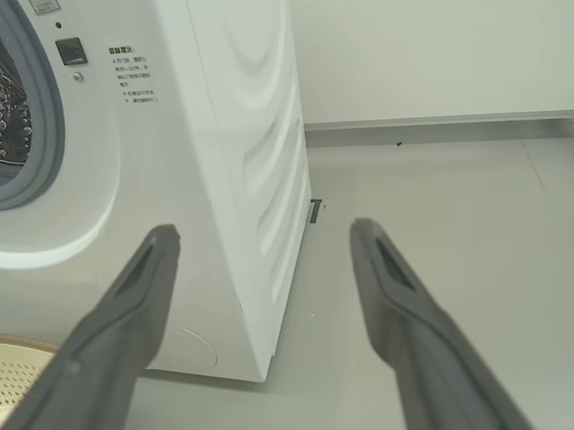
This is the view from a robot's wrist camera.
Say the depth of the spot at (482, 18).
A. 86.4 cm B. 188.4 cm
A
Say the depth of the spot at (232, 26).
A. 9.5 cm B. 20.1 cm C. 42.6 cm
C
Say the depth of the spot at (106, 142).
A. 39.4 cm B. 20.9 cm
A
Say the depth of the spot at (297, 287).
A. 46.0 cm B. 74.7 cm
B
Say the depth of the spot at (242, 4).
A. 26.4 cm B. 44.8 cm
B
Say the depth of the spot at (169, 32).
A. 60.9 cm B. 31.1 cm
B
